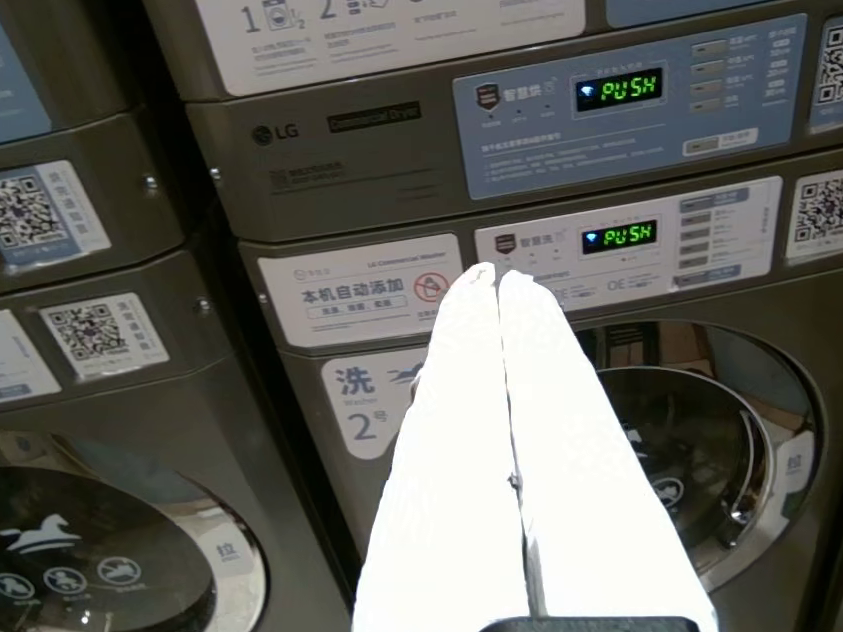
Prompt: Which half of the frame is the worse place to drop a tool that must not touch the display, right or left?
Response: right

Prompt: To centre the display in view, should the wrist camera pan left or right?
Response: right

